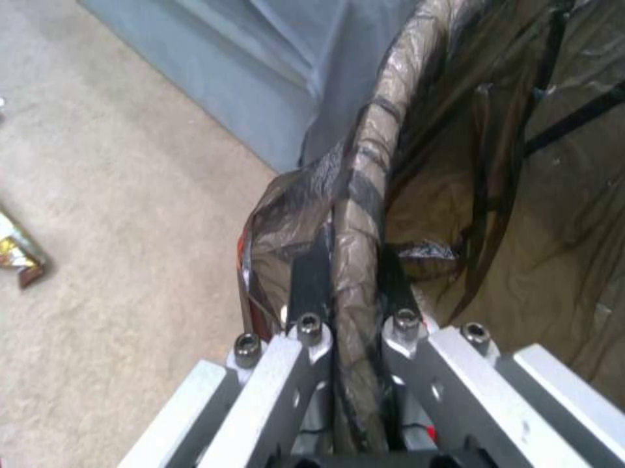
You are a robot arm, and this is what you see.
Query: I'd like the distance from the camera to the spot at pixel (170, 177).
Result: ~61.4cm
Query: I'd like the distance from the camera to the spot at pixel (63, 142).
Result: ~61.4cm
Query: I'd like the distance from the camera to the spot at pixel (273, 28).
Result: ~42.3cm
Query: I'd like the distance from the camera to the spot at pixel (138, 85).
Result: ~71.5cm
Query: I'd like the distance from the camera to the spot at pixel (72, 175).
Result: ~58.1cm
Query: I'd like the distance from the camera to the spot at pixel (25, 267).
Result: ~48.5cm
